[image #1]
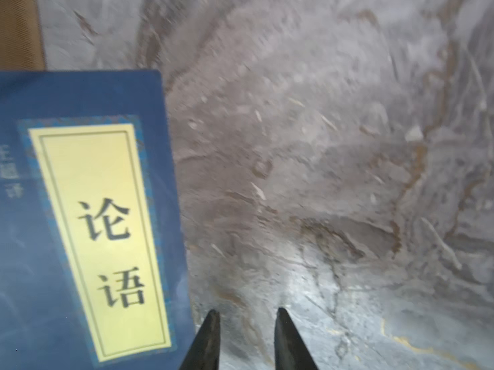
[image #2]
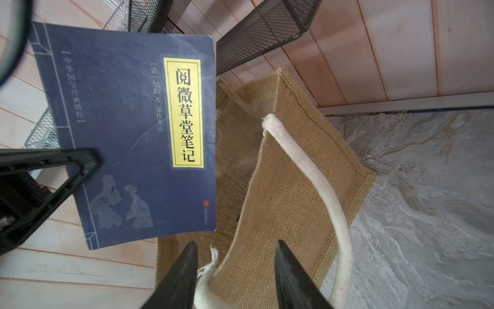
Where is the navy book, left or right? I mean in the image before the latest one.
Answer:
Left.
